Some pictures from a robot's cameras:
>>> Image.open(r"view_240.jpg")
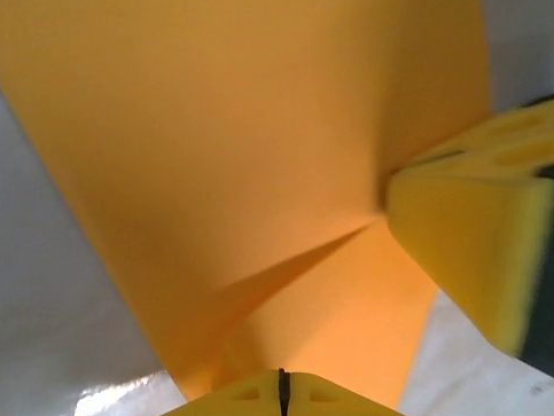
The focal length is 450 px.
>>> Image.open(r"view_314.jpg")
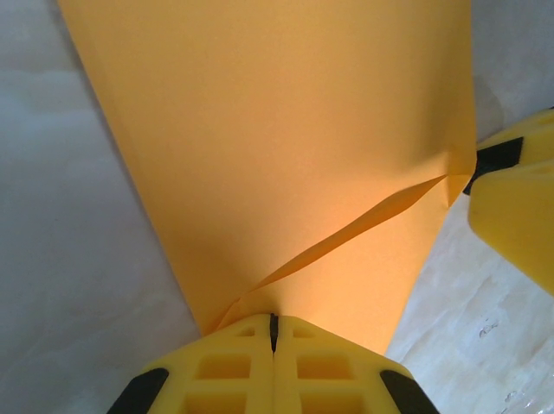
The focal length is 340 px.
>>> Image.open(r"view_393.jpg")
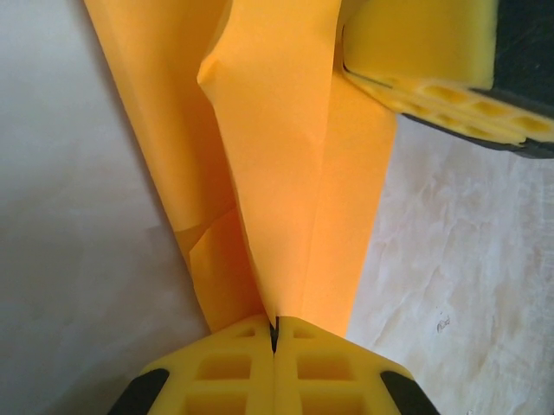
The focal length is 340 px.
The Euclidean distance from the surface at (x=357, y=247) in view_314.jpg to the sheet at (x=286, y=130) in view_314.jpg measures 0.043 meters.
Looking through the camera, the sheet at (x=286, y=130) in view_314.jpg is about 0.081 meters away.
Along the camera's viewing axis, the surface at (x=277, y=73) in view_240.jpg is 0.091 meters out.
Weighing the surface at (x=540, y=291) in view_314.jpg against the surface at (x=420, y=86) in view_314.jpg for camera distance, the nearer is the surface at (x=420, y=86) in view_314.jpg.
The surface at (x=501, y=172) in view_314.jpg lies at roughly 0.082 meters from the camera.
